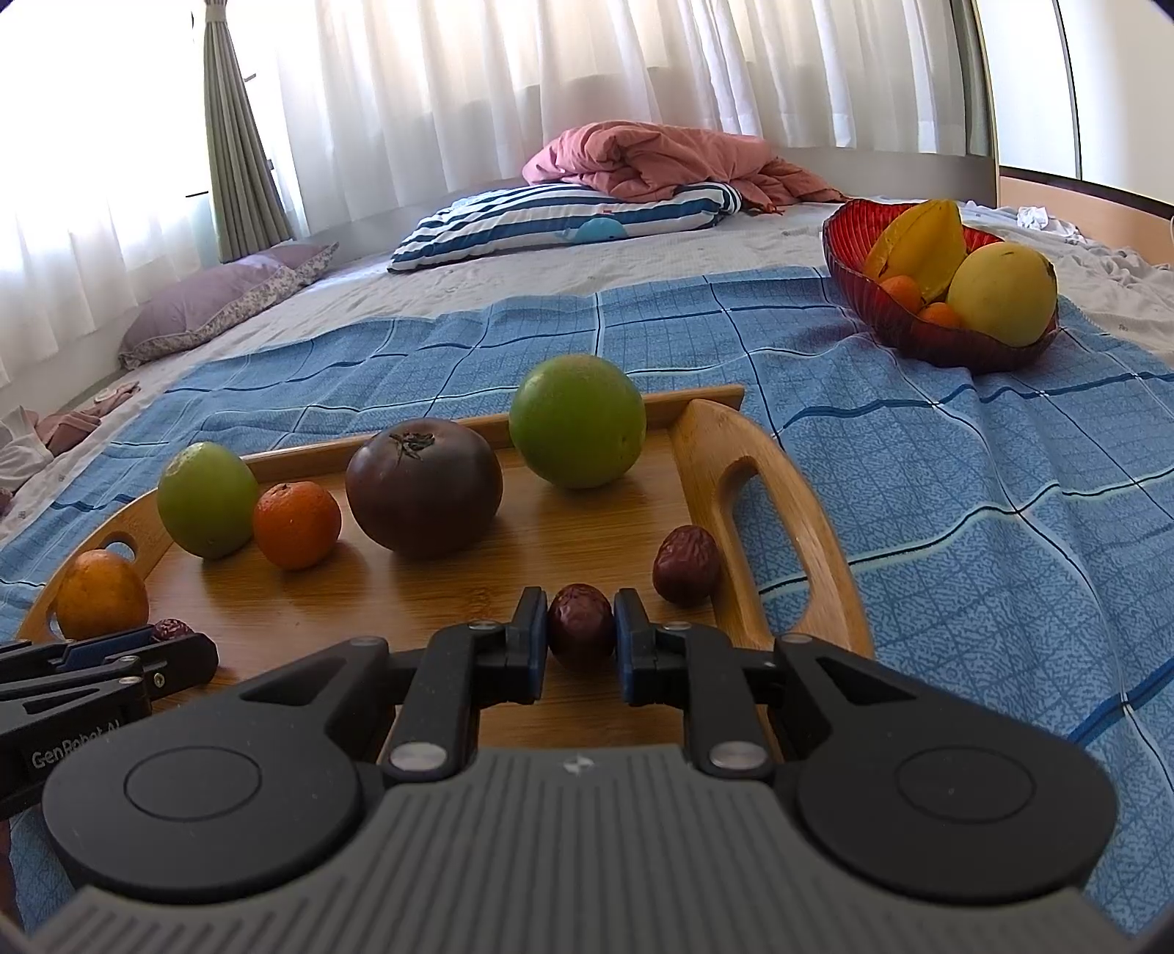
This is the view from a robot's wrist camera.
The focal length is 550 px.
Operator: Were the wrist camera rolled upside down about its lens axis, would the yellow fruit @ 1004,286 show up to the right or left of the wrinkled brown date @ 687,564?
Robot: left
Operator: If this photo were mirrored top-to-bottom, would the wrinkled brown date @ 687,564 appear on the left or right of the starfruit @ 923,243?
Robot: left
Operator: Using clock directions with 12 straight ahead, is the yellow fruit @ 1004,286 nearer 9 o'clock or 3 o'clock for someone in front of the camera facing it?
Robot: 9 o'clock
